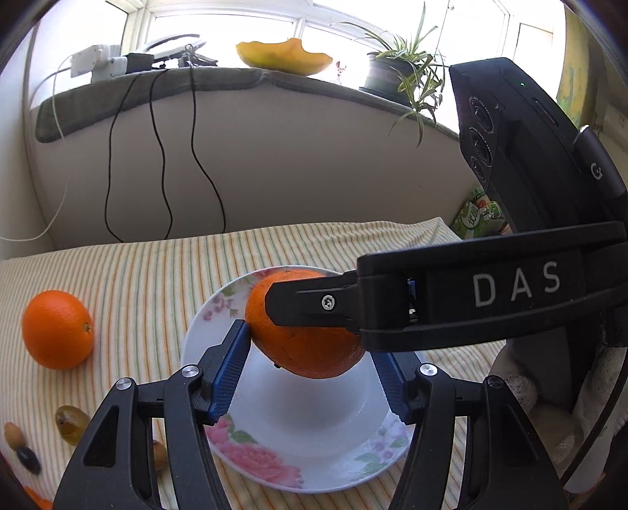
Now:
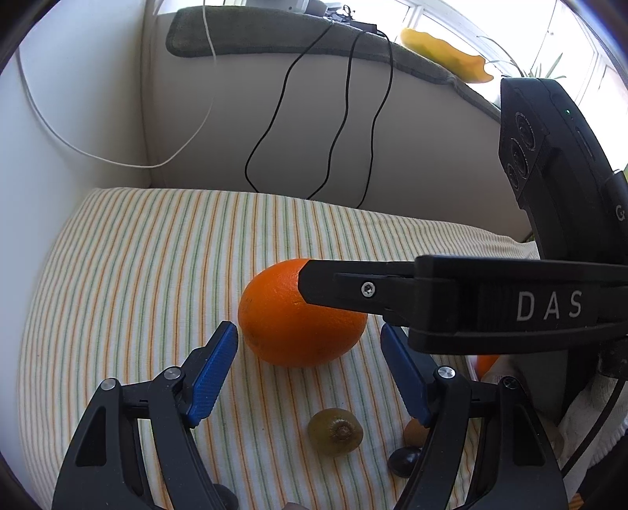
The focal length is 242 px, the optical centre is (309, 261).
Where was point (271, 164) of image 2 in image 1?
[123, 216]
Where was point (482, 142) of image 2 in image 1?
[336, 128]
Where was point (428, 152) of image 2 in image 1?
[270, 160]
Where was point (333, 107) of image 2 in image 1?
[152, 150]
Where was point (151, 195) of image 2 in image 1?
[25, 261]
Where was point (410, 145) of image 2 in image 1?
[245, 160]
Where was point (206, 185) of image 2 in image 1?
[87, 245]
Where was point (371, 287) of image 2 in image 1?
moved
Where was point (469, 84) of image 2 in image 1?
[304, 73]
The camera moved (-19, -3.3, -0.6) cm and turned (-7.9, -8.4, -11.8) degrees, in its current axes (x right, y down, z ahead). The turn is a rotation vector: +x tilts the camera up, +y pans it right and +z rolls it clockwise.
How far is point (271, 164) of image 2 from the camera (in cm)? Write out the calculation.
In image 1: (123, 216)
Lens distortion: too large to triangulate
Estimated depth ≈ 35.9 cm
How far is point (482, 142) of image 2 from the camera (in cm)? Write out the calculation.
In image 1: (336, 128)
Lens distortion: too large to triangulate
Estimated depth ≈ 35.1 cm
